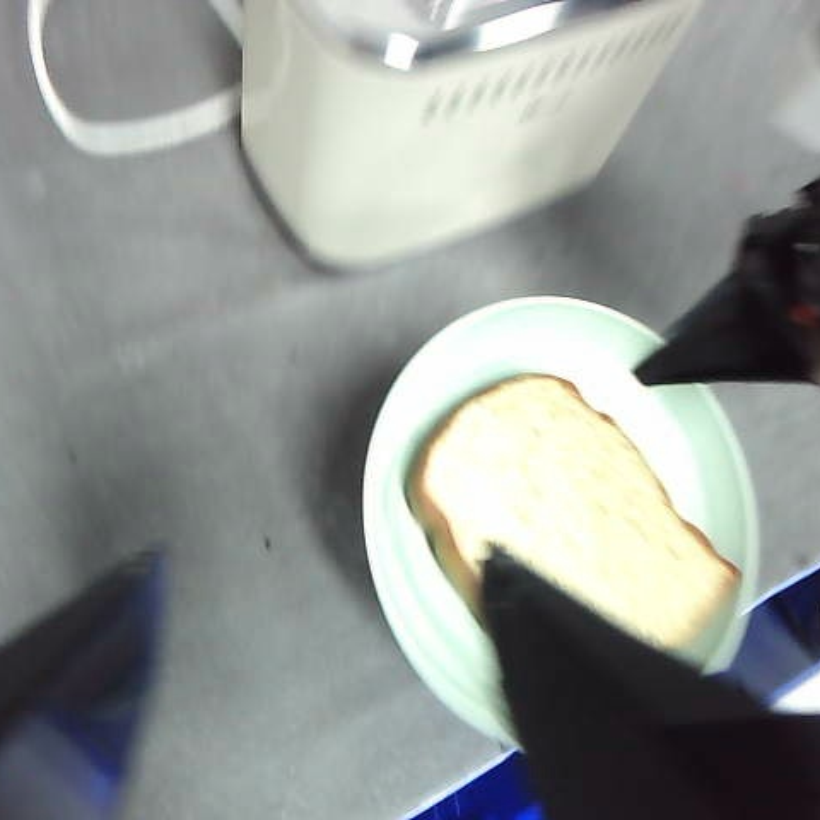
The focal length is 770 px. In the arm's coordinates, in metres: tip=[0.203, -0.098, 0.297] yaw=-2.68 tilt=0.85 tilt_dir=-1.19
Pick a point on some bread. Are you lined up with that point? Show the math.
Bread: at (532, 474)
Going straight down, the gripper lands at: (272, 739)
Error right in the picture ≈ 0.109 m
Error up in the picture ≈ 0.098 m
Picture right, in the arm's axes = (cos(yaw), sin(yaw)) = (cos(-2.68), sin(-2.68)) = (-0.895, -0.445)
Picture up, in the arm's axes = (-sin(yaw), cos(yaw)) = (0.445, -0.895)
Move = error right × picture right + error up × picture up = 0.109 × (-0.895, -0.445) + 0.098 × (0.445, -0.895) = (-0.054, -0.136) m
Target = tip + move = (0.203, -0.098) + (-0.054, -0.136) = (0.149, -0.234) m
Length of the move = √((-0.054)² + (-0.136)²) = 0.146 m
Lined up (within 0.02 m)? 0.146 ≥ 0.02, so no
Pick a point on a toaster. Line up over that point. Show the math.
Toaster: at (409, 123)
Going straight down, the gripper lands at: (272, 739)
Error right in the picture ≈ 0.057 m
Error up in the picture ≈ 0.267 m
Picture right, in the arm's axes = (cos(yaw), sin(yaw)) = (cos(-2.68), sin(-2.68)) = (-0.895, -0.445)
Picture up, in the arm's axes = (-sin(yaw), cos(yaw)) = (0.445, -0.895)
Move = error right × picture right + error up × picture up = 0.057 × (-0.895, -0.445) + 0.267 × (0.445, -0.895) = (0.068, -0.264) m
Target = tip + move = (0.203, -0.098) + (0.068, -0.264) = (0.271, -0.362) m
Length of the move = √(0.068² + (-0.264)²) = 0.273 m
Lined up to begin with (within 0.02 m)? 0.273 ≥ 0.02, so no
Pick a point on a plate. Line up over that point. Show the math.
Plate: at (585, 342)
Going straight down, the gripper lands at: (272, 739)
Error right in the picture ≈ 0.143 m
Error up in the picture ≈ 0.166 m
Picture right, in the arm's axes = (cos(yaw), sin(yaw)) = (cos(-2.68), sin(-2.68)) = (-0.895, -0.445)
Picture up, in the arm's axes = (-sin(yaw), cos(yaw)) = (0.445, -0.895)
Move = error right × picture right + error up × picture up = 0.143 × (-0.895, -0.445) + 0.166 × (0.445, -0.895) = (-0.054, -0.212) m
Target = tip + move = (0.203, -0.098) + (-0.054, -0.212) = (0.149, -0.310) m
Length of the move = √((-0.054)² + (-0.212)²) = 0.219 m
Lined up to begin with (within 0.02 m)? 0.219 ≥ 0.02, so no
